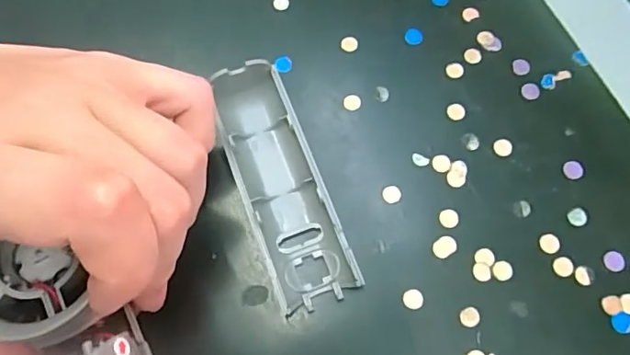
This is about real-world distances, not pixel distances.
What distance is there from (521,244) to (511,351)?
0.145ft

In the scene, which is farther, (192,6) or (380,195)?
(192,6)

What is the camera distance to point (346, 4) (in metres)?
0.262

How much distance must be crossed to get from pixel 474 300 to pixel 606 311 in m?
0.053

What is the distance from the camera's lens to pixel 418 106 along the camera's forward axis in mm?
243

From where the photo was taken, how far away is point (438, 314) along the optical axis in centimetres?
21.3

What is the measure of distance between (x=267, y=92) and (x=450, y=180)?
0.091 metres

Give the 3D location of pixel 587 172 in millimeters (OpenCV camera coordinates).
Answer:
(120, -2, 231)

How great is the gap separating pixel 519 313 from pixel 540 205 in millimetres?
48

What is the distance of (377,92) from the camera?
0.802ft

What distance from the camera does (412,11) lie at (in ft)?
0.843

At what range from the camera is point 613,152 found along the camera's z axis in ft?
0.767

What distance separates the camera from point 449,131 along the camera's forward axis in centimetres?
23.8

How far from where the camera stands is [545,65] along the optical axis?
0.809ft

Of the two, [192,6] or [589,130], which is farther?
[192,6]

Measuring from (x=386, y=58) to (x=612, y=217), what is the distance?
122mm

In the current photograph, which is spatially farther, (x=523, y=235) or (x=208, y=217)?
(x=208, y=217)

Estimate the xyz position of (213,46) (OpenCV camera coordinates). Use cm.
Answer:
(-5.0, -6.5, 25.9)

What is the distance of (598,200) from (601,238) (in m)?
0.017

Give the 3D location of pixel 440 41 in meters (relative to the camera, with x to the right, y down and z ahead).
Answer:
(0.060, -0.065, 0.252)

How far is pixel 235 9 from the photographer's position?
264 mm
